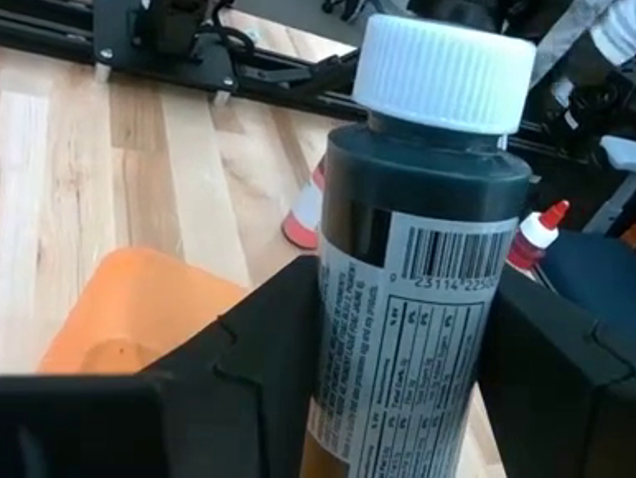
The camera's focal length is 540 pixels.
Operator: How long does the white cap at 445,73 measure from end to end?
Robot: It's 27mm long.
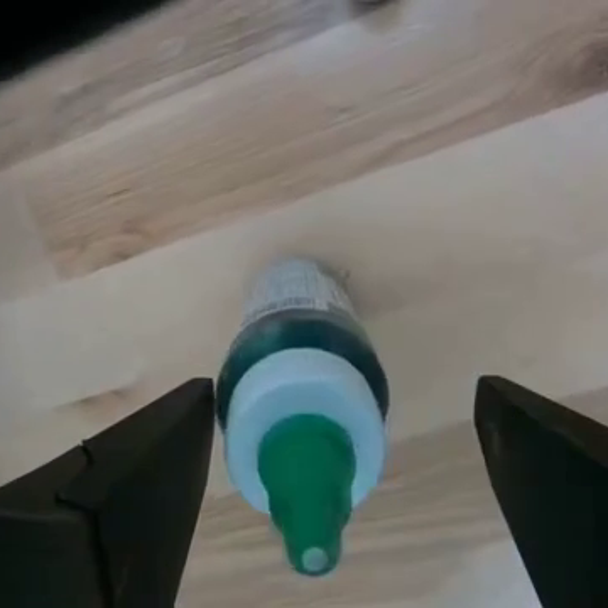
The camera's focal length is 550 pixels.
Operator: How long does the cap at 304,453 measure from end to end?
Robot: It's 27mm long.
